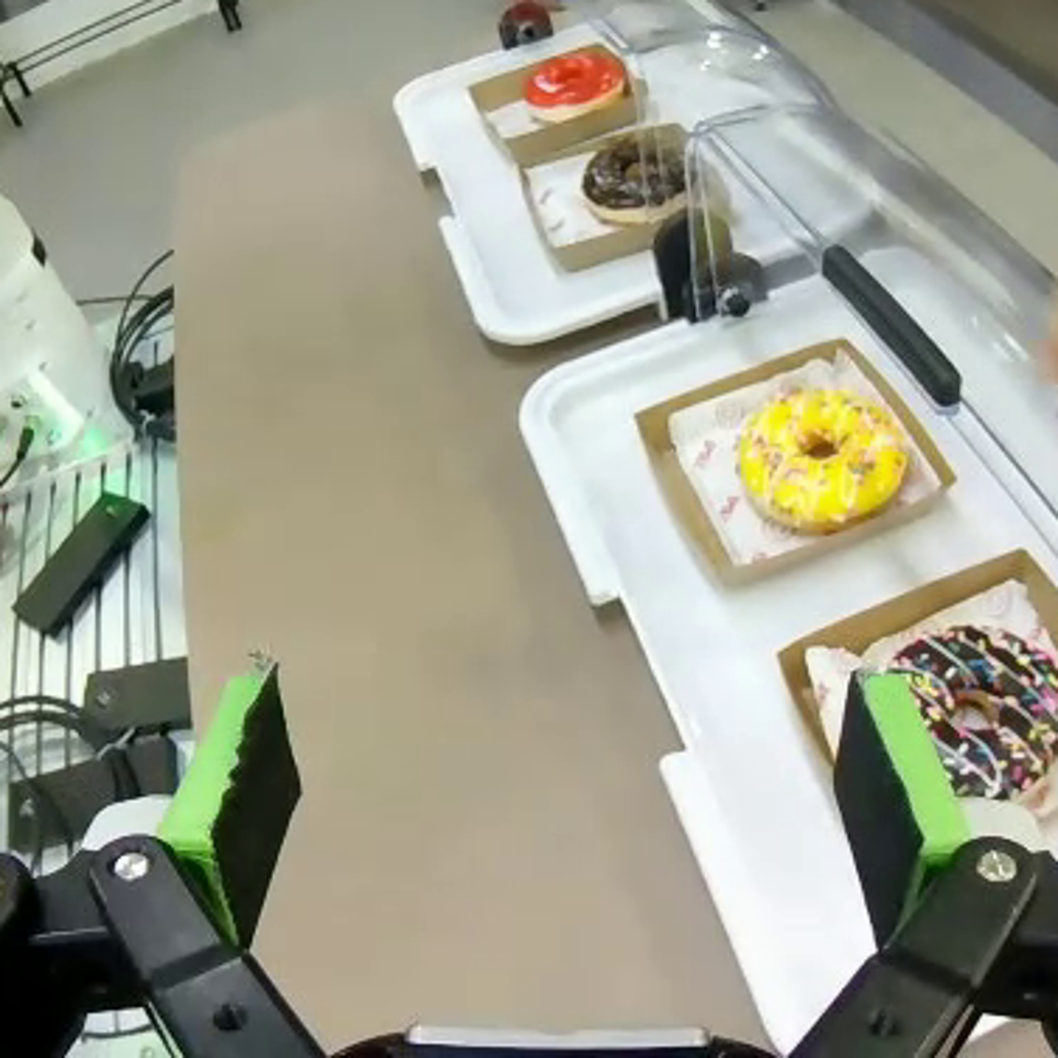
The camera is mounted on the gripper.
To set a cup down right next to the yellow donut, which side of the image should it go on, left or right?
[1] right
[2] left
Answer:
[1]
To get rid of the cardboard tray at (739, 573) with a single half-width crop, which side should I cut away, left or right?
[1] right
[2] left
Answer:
[1]
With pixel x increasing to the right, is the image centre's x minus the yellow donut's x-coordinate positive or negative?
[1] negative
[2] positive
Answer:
[1]
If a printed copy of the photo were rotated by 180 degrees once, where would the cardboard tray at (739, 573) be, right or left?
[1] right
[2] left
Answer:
[2]
